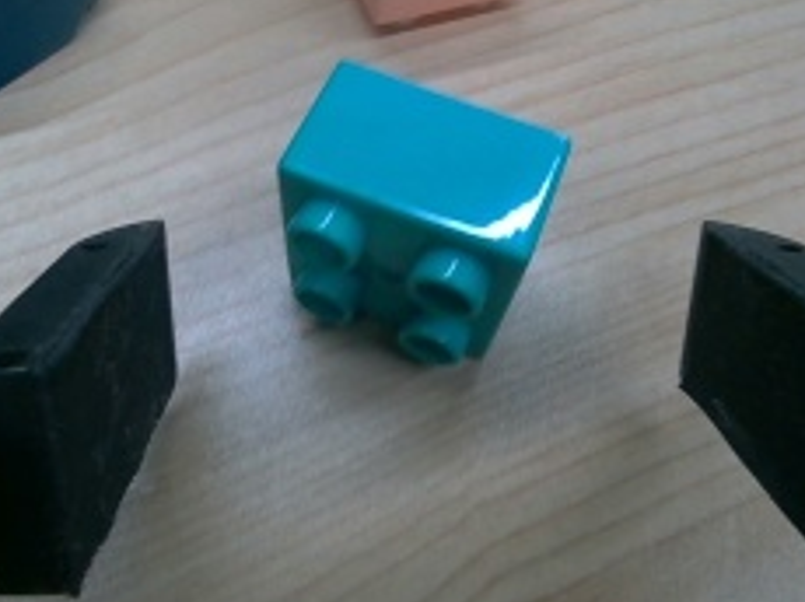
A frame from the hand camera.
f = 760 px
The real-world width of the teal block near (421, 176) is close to 3.2 centimeters.
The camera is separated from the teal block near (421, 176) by 9.1 centimeters.
